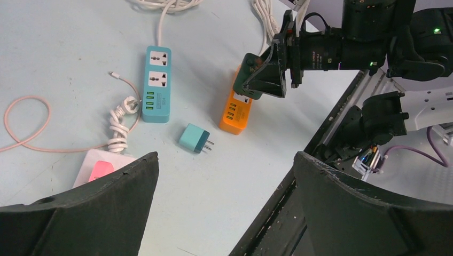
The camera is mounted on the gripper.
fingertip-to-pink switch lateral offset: Left: 7 inches.
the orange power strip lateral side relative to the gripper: Right.
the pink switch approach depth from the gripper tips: 3 inches.
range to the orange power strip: 18 inches.
